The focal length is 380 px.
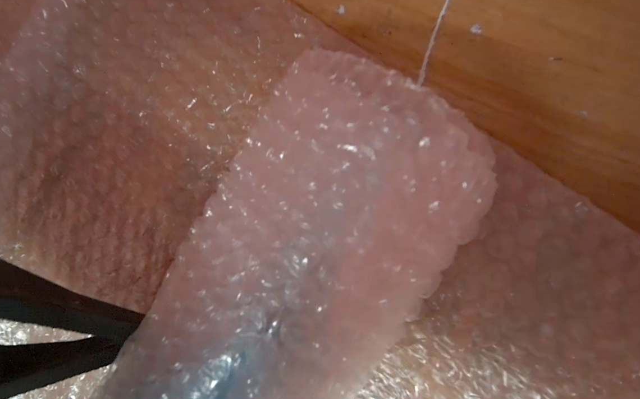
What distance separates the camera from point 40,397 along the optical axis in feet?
0.582

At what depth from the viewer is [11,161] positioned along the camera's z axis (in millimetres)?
196

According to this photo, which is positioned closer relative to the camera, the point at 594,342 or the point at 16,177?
the point at 594,342

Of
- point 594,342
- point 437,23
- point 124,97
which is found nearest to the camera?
point 594,342

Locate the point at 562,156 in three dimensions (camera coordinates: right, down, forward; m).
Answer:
(0.089, -0.014, 0.154)

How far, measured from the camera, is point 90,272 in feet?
0.599

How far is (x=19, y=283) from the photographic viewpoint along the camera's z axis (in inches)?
4.71

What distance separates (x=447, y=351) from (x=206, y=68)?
0.159 m

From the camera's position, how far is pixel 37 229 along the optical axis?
190 mm

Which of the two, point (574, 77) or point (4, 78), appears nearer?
point (574, 77)

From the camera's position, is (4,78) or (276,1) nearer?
(276,1)

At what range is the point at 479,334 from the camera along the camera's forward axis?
152mm

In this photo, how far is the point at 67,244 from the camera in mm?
186

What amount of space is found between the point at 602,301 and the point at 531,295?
0.022 m

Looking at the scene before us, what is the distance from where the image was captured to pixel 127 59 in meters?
0.190

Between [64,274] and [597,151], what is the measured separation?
24.5cm

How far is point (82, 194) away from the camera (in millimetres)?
187

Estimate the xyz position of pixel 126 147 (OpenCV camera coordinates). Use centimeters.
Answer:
(-9.9, -2.5, 18.6)

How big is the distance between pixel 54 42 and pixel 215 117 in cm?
10.6

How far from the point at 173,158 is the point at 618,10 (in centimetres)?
18.5

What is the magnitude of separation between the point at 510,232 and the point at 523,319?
0.103 ft

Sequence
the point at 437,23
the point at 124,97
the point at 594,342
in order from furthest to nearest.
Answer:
the point at 124,97 > the point at 437,23 > the point at 594,342

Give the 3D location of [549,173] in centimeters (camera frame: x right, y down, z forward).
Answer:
(8.5, -0.8, 15.4)
